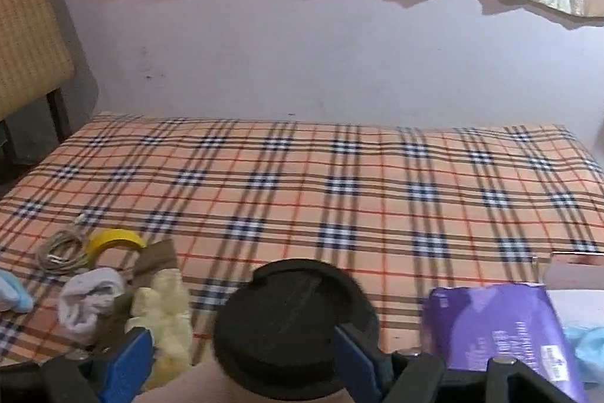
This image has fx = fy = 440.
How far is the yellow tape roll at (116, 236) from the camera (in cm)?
41.6
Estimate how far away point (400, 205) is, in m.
0.488
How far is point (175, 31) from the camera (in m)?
1.097
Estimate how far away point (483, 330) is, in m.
0.244
